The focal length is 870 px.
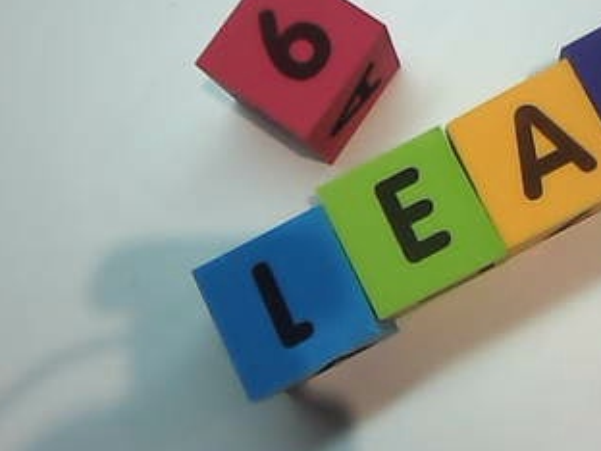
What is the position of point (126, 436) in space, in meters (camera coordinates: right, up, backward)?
(-0.067, -0.082, -0.366)

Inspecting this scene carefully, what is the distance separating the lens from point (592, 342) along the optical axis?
0.327m

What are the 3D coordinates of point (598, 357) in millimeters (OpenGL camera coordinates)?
(113, -51, -326)

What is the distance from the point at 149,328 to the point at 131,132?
82 mm

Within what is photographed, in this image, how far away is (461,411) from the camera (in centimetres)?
33.6

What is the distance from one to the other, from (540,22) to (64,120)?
20.4cm

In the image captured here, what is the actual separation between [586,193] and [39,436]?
0.236m

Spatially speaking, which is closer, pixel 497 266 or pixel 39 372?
pixel 497 266

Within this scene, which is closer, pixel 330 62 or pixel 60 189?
pixel 330 62

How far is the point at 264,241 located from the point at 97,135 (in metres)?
0.112

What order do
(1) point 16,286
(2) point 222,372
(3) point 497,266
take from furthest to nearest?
(1) point 16,286
(2) point 222,372
(3) point 497,266

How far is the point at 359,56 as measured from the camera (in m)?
0.307

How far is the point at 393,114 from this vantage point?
35.4 centimetres

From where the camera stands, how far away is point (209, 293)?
1.017 feet

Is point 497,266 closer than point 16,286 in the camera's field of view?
Yes

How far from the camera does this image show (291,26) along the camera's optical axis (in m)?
0.314

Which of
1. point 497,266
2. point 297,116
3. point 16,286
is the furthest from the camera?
point 16,286

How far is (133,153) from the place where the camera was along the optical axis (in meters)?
0.377

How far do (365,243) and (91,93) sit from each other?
152 mm

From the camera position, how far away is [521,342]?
13.13 inches

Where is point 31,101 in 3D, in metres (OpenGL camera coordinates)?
(-0.113, 0.053, -0.390)

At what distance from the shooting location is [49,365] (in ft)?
1.234

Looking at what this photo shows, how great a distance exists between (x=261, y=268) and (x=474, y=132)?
0.286ft
